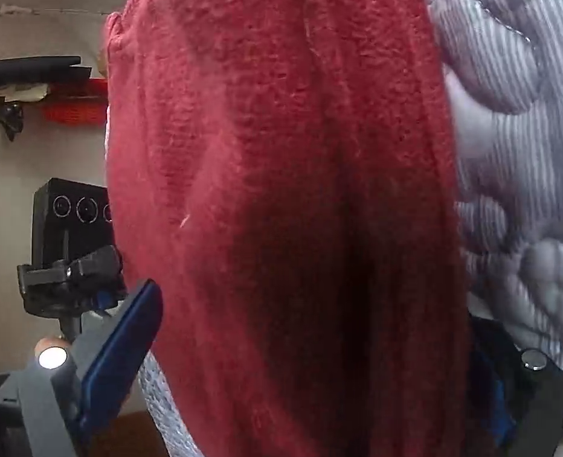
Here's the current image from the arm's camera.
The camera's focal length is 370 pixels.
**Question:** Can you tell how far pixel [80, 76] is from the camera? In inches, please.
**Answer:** 71.2 in

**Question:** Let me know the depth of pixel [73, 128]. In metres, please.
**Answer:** 2.151 m

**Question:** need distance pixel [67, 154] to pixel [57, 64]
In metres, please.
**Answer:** 0.680 m

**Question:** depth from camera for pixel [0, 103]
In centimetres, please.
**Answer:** 161.8 cm

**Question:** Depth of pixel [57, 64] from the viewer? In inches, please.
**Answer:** 64.4 in

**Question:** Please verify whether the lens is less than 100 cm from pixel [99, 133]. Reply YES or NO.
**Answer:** NO

